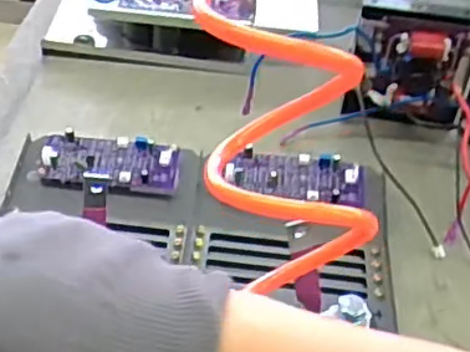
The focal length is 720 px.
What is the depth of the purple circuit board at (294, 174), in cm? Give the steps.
Edges: (226, 165), (364, 183)
Physical span ≈ 11.3 cm
Apparent span = √((364 - 226)² + (183 - 165)²) = 139 px
Depth = focal length × physical span / apparent span = 720 × 11.3 / 139 = 58.5 cm
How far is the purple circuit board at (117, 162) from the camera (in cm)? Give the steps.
Edges: (40, 154), (179, 169)
Physical span ≈ 11.6 cm
Apparent span = √((179 - 40)² + (169 - 154)²) = 140 px
Depth = focal length × physical span / apparent span = 720 × 11.6 / 140 = 59.7 cm
